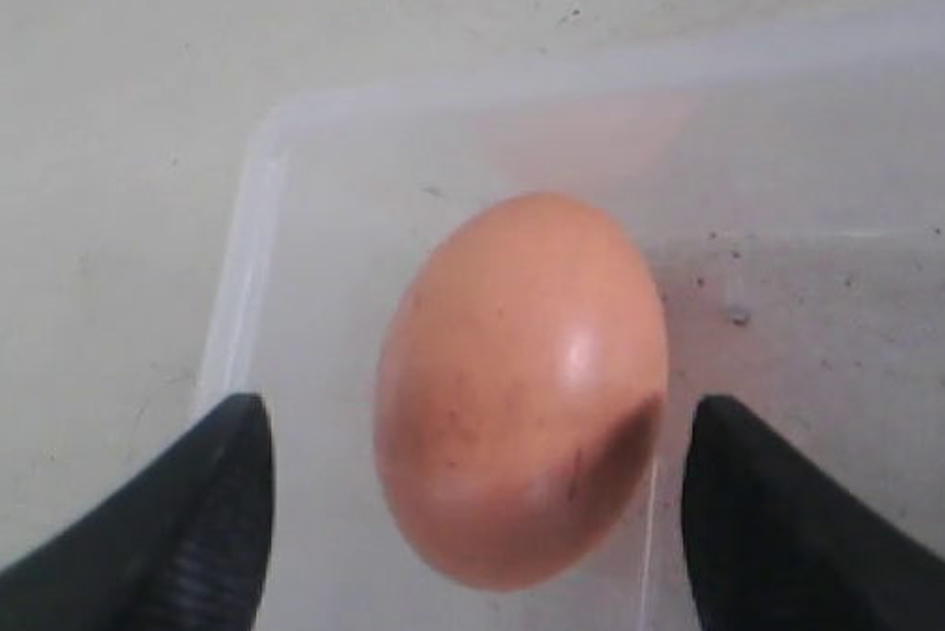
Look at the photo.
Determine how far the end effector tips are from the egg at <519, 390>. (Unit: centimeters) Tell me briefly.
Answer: About 1.0 cm.
